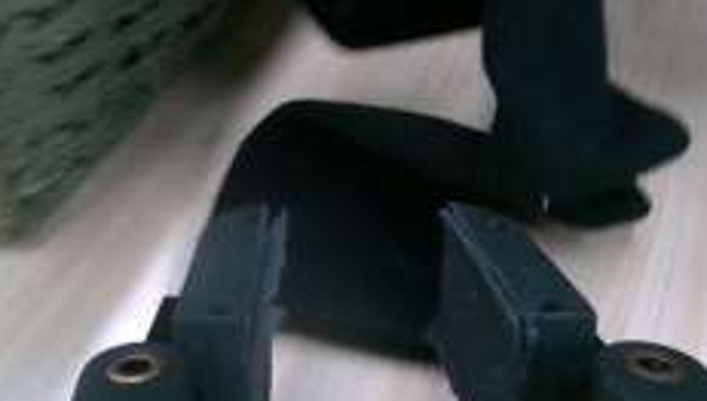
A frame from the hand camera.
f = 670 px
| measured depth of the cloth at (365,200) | 0.181 m |
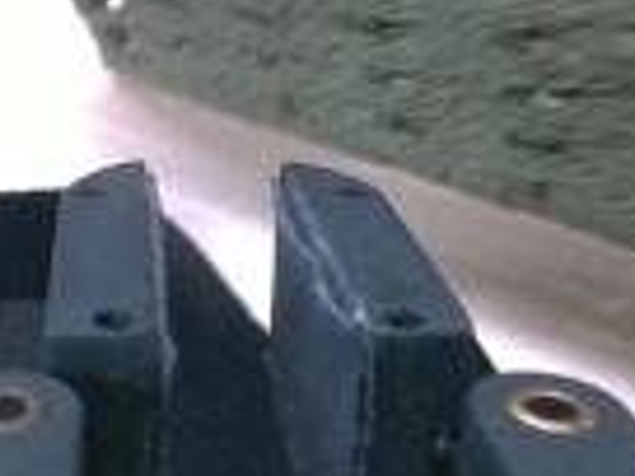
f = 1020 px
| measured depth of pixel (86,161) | 0.236 m |
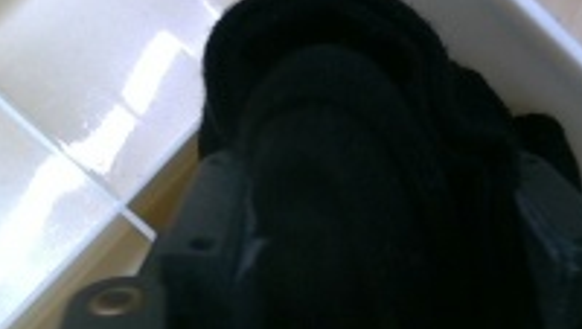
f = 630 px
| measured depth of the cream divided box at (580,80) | 0.092 m |
